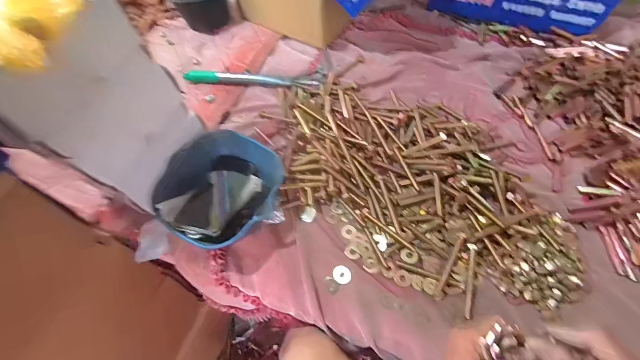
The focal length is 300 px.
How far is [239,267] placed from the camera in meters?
0.482

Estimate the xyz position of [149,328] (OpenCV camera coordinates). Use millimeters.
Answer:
(-347, 302, 607)

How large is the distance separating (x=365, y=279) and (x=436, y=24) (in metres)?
0.677

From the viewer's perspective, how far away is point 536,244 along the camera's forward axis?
1.500 feet

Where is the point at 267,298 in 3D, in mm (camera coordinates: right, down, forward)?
(-82, 185, 466)

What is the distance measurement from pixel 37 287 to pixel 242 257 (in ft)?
0.842

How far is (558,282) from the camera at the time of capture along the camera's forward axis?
1.472ft

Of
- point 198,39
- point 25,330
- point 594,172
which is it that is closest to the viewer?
point 25,330

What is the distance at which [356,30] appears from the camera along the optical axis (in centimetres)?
79.3

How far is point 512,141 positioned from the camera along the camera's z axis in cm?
58.4

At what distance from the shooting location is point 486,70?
0.679 m

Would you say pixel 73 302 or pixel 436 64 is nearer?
pixel 73 302

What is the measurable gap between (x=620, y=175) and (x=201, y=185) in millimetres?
728

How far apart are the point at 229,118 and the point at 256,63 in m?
0.182

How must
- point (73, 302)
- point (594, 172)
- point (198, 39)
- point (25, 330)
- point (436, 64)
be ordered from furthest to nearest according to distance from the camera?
point (198, 39) → point (436, 64) → point (594, 172) → point (73, 302) → point (25, 330)

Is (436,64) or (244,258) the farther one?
(436,64)

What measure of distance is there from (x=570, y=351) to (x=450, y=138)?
348mm

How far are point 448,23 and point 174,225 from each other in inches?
31.04

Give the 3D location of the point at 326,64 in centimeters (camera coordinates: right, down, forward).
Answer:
(1.5, -26.3, 68.3)

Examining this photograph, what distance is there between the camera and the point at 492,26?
761 mm

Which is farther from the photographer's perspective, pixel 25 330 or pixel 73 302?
pixel 73 302

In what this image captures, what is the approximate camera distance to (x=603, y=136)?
0.564 m

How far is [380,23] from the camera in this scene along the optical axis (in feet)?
2.584
